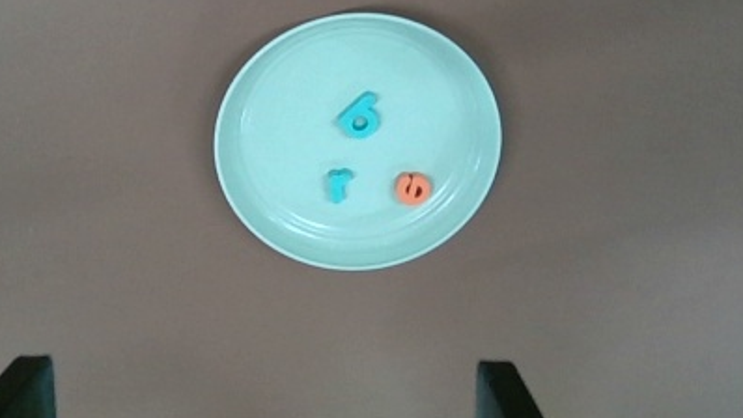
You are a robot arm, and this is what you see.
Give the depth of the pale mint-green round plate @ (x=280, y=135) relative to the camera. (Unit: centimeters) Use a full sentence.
From the viewpoint of this photo, the pale mint-green round plate @ (x=280, y=135) is 51.6 cm away.
